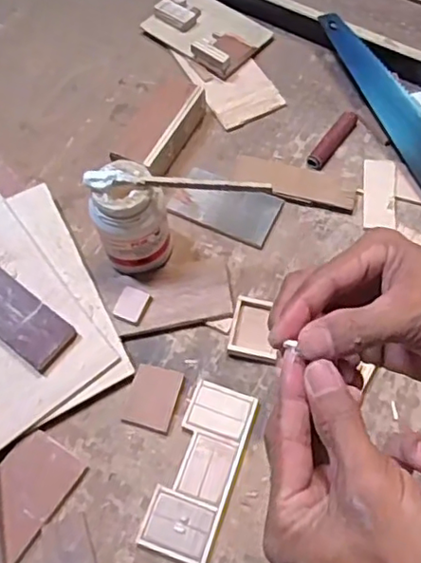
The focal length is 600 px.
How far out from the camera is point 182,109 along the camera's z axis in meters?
0.758

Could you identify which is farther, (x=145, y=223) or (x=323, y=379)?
(x=145, y=223)

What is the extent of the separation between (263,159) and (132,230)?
9.21 inches

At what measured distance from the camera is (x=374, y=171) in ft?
2.506

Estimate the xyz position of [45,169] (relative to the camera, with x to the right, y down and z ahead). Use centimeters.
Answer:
(-21.6, -15.2, 79.6)

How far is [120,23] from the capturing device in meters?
0.912

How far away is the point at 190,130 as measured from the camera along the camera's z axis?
79.7 cm

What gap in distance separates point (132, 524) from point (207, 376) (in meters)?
0.153

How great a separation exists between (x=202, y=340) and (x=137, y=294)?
9.1cm

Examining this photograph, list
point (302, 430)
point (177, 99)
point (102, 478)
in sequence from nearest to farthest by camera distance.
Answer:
point (302, 430) < point (102, 478) < point (177, 99)

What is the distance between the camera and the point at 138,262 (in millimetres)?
701

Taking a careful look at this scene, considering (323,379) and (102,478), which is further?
(102,478)

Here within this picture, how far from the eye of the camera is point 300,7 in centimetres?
84.9

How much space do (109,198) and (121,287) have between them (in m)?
0.128

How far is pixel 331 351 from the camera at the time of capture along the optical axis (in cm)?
30.1

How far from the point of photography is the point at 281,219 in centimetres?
73.9

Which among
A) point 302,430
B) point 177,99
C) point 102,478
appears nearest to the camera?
point 302,430

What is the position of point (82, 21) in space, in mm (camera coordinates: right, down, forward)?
(-205, -420, 931)

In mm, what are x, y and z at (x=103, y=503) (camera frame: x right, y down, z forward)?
(-99, 205, 624)

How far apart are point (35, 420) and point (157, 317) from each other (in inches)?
6.17

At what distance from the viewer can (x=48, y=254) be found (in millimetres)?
713

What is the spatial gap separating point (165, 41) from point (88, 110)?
163 mm
